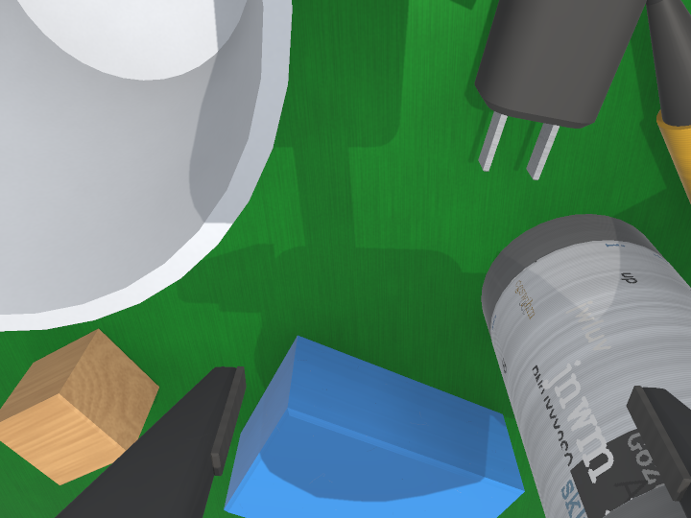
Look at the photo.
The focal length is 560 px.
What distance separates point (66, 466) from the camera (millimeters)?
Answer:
176
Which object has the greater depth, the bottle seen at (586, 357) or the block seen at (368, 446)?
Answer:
block
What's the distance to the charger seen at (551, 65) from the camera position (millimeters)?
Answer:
116
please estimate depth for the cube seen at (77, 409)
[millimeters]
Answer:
163
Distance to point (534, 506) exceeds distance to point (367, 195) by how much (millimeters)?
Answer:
74
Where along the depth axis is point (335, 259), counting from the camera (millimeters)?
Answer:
169
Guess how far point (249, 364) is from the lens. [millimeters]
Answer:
193
